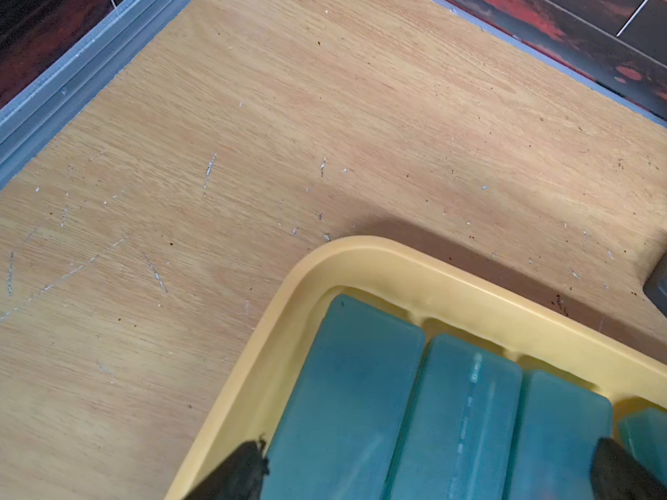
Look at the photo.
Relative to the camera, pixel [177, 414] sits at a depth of 253 millimetres.
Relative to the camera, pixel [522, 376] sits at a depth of 242 millimetres.
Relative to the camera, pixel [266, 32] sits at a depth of 376 millimetres.
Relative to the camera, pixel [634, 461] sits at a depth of 69 millimetres.
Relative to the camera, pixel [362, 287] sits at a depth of 253 millimetres.
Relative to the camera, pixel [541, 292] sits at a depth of 291 millimetres.
